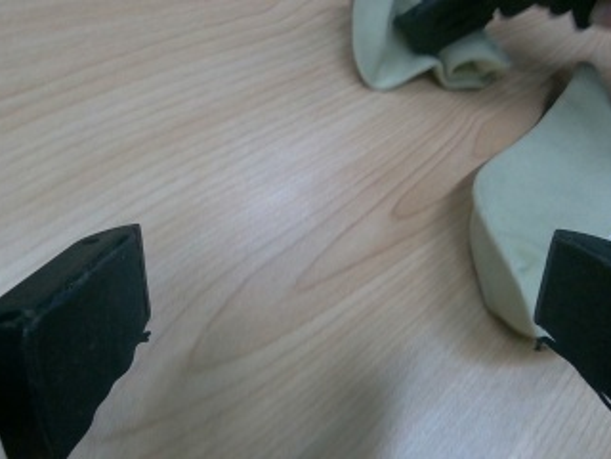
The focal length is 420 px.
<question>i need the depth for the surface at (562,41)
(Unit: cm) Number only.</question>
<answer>26.8</answer>
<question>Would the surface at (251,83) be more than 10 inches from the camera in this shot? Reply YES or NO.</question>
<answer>NO</answer>
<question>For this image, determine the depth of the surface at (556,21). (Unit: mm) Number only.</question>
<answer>282</answer>
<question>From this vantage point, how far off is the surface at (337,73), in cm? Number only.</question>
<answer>19.8</answer>
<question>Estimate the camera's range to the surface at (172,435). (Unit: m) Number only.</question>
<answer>0.104</answer>
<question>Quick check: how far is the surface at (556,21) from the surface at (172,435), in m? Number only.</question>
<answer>0.334</answer>
